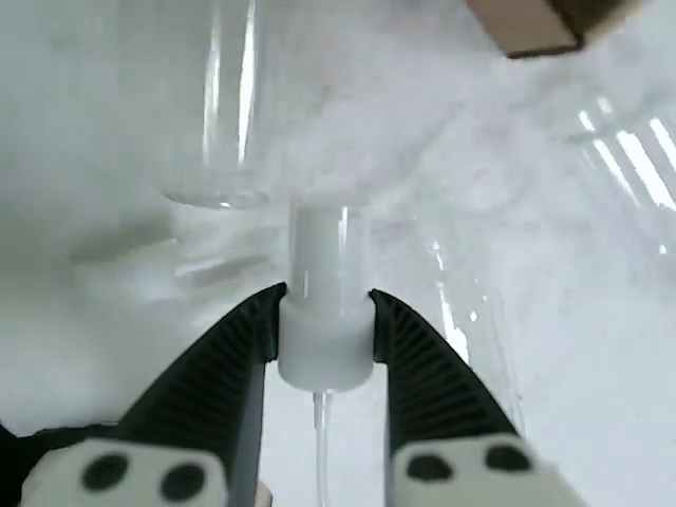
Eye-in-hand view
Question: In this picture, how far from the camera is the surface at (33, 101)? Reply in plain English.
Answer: Relative to the camera, the surface at (33, 101) sits at a depth of 177 mm.

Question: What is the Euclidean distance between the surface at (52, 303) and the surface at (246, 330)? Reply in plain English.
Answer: The direct distance between the surface at (52, 303) and the surface at (246, 330) works out to 138 mm.

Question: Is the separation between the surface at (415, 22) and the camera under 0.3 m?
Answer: yes

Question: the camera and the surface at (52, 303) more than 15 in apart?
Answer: no

